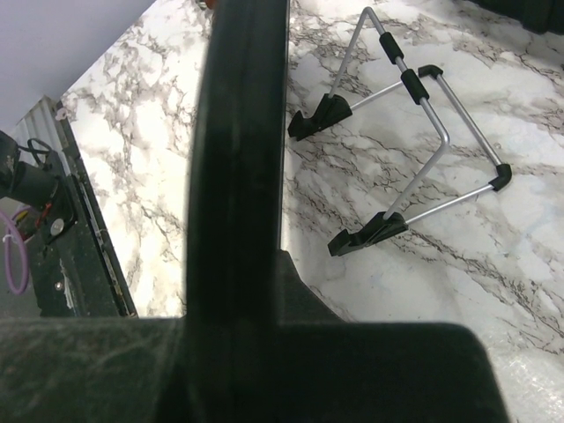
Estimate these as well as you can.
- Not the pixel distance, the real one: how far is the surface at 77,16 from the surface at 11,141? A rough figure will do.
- I get 33 centimetres.
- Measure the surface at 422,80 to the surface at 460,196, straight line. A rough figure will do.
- Looks like 14 centimetres.
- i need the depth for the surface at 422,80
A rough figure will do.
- 37 centimetres or so.
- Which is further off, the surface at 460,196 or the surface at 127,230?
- The surface at 127,230 is farther.
